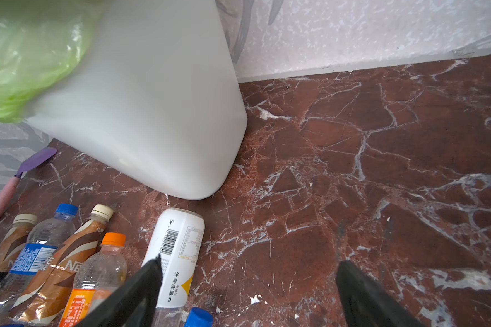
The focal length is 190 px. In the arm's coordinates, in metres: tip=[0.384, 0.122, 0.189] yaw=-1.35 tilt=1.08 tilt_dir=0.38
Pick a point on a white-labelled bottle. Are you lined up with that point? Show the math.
White-labelled bottle: at (180, 227)
Going straight down, the gripper lands at: (285, 284)
Offset right in the image ~ -0.121 m
Offset up in the image ~ 0.058 m
Image right, in the arm's axes = (cos(yaw), sin(yaw)) = (cos(-1.35), sin(-1.35)) = (0.219, -0.976)
Image up, in the arm's axes = (-sin(yaw), cos(yaw)) = (0.976, 0.219)
Move = offset right * image right + offset up * image up = -0.121 * (0.219, -0.976) + 0.058 * (0.976, 0.219) = (0.030, 0.131) m
New position = tip + move = (0.384, 0.122) + (0.030, 0.131) = (0.414, 0.253) m
Length of the move = sqrt(0.030**2 + 0.131**2) = 0.134 m
Lined up (within 0.02 m)? 0.134 >= 0.02, so no
